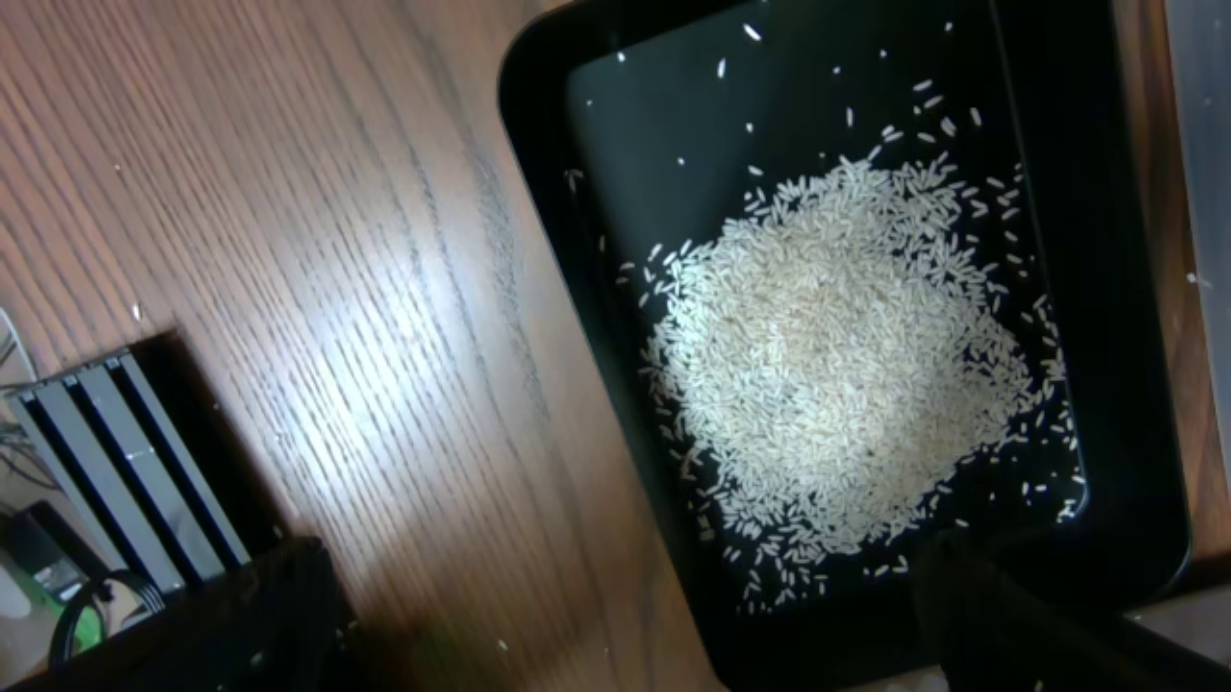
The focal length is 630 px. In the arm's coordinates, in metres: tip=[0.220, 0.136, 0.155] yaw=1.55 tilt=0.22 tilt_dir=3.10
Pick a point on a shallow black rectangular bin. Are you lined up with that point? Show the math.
Shallow black rectangular bin: at (1024, 54)
Where the gripper would land: (615, 336)
Error right in the image ≈ 0.145 m
Error up in the image ≈ 0.107 m
Image right, in the arm's axes = (cos(yaw), sin(yaw)) = (cos(1.55), sin(1.55)) = (0.021, 1.000)
Image up, in the arm's axes = (-sin(yaw), cos(yaw)) = (-1.000, 0.021)
Move = error right × image right + error up × image up = 0.145 × (0.021, 1.000) + 0.107 × (-1.000, 0.021) = (-0.104, 0.147) m
Goal = tip + move = (0.220, 0.136) + (-0.104, 0.147) = (0.116, 0.283) m
Length of the move = √((-0.104)² + 0.147²) = 0.180 m
Lined up (within 0.02 m)? 0.180 ≥ 0.02, so no
